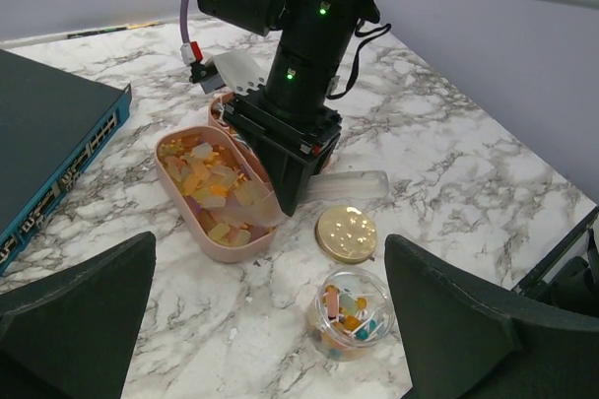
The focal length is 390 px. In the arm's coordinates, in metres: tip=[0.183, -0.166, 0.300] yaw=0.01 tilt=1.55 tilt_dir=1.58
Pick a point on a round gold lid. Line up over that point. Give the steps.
Round gold lid: pixel (346, 232)
Where the gripper would land: (217, 397)
Gap right in the picture ≈ 0.145 m
Gap up in the picture ≈ 0.200 m
Picture right, in the arm's axes = (cos(yaw), sin(yaw)) = (cos(0.01), sin(0.01)) = (1.000, 0.010)
Picture up, in the arm's axes = (-sin(yaw), cos(yaw)) = (-0.010, 1.000)
Move = gap right × picture right + gap up × picture up = 0.145 × (1.000, 0.010) + 0.200 × (-0.010, 1.000) = (0.143, 0.201) m
Target = tip + move = (0.183, -0.166) + (0.143, 0.201) = (0.326, 0.035) m
Distance to move = √(0.143² + 0.201²) = 0.247 m
Lined up already (within 0.02 m)? 0.247 ≥ 0.02, so no
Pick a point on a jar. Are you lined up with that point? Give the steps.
Jar: pixel (346, 329)
Where the gripper would land: (217, 397)
Gap right in the picture ≈ 0.127 m
Gap up in the picture ≈ 0.066 m
Picture right, in the arm's axes = (cos(yaw), sin(yaw)) = (cos(0.01), sin(0.01)) = (1.000, 0.010)
Picture up, in the arm's axes = (-sin(yaw), cos(yaw)) = (-0.010, 1.000)
Move = gap right × picture right + gap up × picture up = 0.127 × (1.000, 0.010) + 0.066 × (-0.010, 1.000) = (0.126, 0.067) m
Target = tip + move = (0.183, -0.166) + (0.126, 0.067) = (0.309, -0.099) m
Distance to move = √(0.126² + 0.067²) = 0.143 m
Lined up (within 0.02 m)? 0.143 ≥ 0.02, so no
